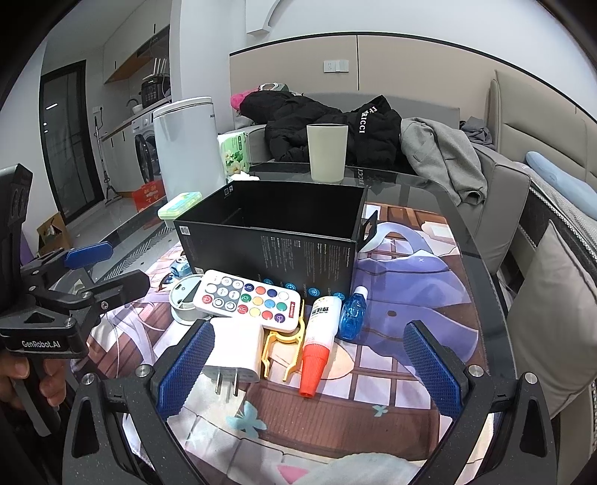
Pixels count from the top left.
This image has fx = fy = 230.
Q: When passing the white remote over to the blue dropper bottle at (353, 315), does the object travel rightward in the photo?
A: Yes.
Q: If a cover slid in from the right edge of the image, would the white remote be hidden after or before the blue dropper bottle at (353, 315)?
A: After.
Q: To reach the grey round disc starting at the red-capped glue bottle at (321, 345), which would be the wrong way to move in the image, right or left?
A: Right.
